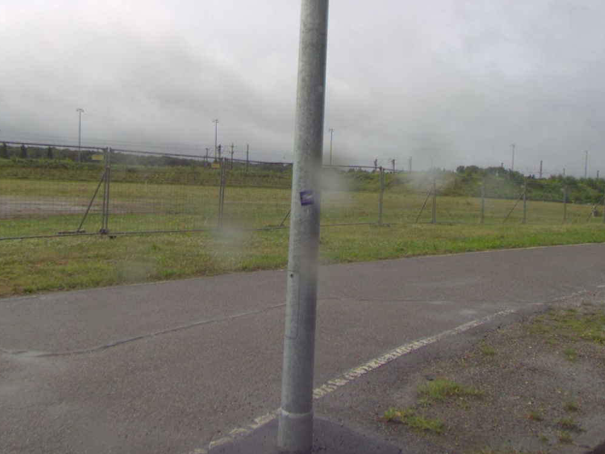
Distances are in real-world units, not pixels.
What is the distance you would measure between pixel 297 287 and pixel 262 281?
478 mm

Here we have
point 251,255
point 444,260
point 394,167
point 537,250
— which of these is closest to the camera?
point 251,255

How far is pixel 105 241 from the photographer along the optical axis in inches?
461

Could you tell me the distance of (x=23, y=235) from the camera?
12780mm

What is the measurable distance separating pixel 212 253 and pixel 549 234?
12954 millimetres

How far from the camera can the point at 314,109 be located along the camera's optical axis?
3.21 meters

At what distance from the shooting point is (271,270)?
9.03 meters

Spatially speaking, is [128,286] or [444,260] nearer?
[128,286]

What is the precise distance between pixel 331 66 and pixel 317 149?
441 millimetres

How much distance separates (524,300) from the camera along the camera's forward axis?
8462 mm

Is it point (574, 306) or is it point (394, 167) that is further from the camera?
point (394, 167)

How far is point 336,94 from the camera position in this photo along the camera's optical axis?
10.5ft

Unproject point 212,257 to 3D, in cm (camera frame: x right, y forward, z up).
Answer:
(-148, 968, -48)

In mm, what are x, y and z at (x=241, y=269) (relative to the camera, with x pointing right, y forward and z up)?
(-923, 8960, -601)

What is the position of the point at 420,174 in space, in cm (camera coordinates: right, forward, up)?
(422, 2229, 186)

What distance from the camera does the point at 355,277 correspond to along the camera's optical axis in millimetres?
9080

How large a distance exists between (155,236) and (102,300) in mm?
7029

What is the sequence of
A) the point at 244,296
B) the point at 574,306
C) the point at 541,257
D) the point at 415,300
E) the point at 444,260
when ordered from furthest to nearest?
1. the point at 541,257
2. the point at 444,260
3. the point at 574,306
4. the point at 415,300
5. the point at 244,296

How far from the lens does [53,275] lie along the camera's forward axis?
7461 mm

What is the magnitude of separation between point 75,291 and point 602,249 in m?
14.2

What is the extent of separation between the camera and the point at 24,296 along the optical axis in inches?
247

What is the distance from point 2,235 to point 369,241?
805cm

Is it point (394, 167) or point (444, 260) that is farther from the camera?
point (394, 167)
